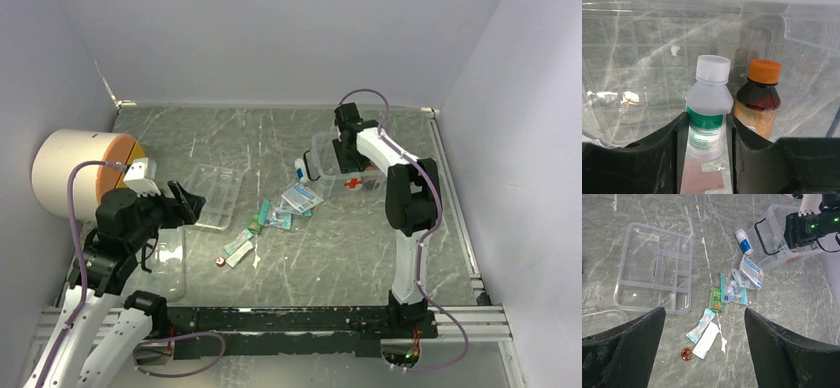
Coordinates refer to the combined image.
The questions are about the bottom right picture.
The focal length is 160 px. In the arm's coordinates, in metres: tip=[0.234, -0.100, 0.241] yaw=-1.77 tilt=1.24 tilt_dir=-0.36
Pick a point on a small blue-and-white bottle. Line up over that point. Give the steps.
Small blue-and-white bottle: pixel (743, 240)
Going straight down, the gripper lands at: (666, 331)
Gap right in the image ≈ 0.202 m
Gap up in the image ≈ 0.286 m
Image right, in the arm's axes = (cos(yaw), sin(yaw)) = (cos(-1.77), sin(-1.77)) = (-0.198, -0.980)
Image up, in the arm's axes = (-sin(yaw), cos(yaw)) = (0.980, -0.198)
Move = gap right × image right + gap up × image up = 0.202 × (-0.198, -0.980) + 0.286 × (0.980, -0.198) = (0.240, -0.255) m
Goal = tip + move = (0.234, -0.100) + (0.240, -0.255) = (0.474, -0.355) m
Length of the move = √(0.240² + (-0.255)²) = 0.350 m
Lined up to begin with (within 0.02 m)? 0.350 ≥ 0.02, so no
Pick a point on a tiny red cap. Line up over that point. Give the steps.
Tiny red cap: pixel (687, 354)
Going straight down, the gripper lands at: (666, 331)
Gap right in the image ≈ 0.048 m
Gap up in the image ≈ -0.047 m
Image right, in the arm's axes = (cos(yaw), sin(yaw)) = (cos(-1.77), sin(-1.77)) = (-0.198, -0.980)
Image up, in the arm's axes = (-sin(yaw), cos(yaw)) = (0.980, -0.198)
Move = gap right × image right + gap up × image up = 0.048 × (-0.198, -0.980) + (-0.047) × (0.980, -0.198) = (-0.056, -0.038) m
Goal = tip + move = (0.234, -0.100) + (-0.056, -0.038) = (0.178, -0.138) m
Length of the move = √((-0.056)² + (-0.038)²) = 0.068 m
Lined up to begin with (within 0.02 m)? 0.068 ≥ 0.02, so no
